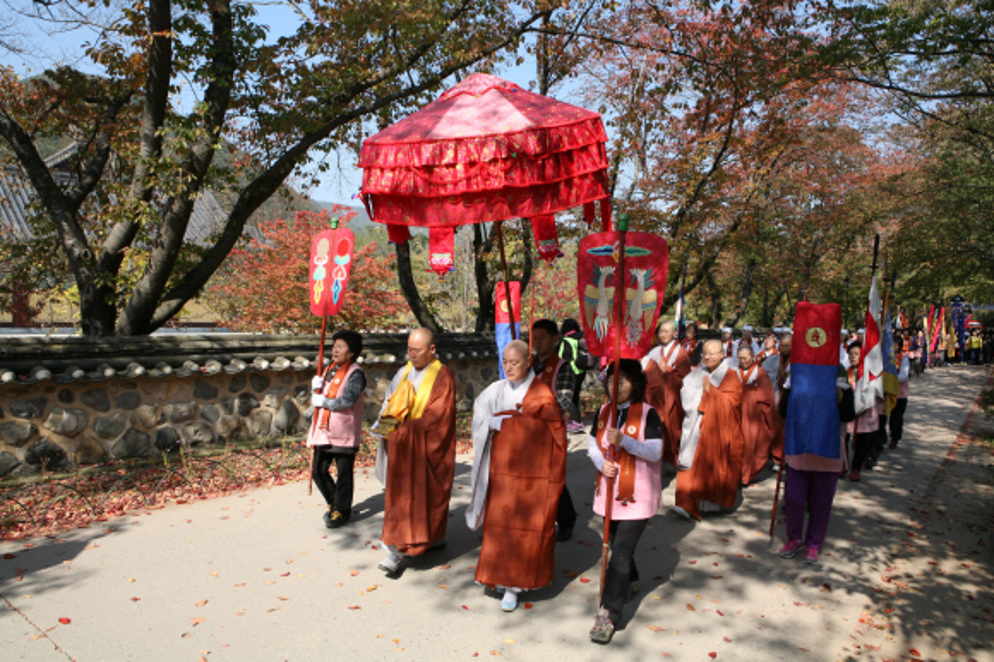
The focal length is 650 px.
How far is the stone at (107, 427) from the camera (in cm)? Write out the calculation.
Endpoints: (92, 426), (126, 426)
Physical size ≈ 34.7 cm
Apparent size = 126 - 92 = 34 px
Depth = focal length · physical size / apparent size = 650 · 34.7 / 34 = 663.4 cm
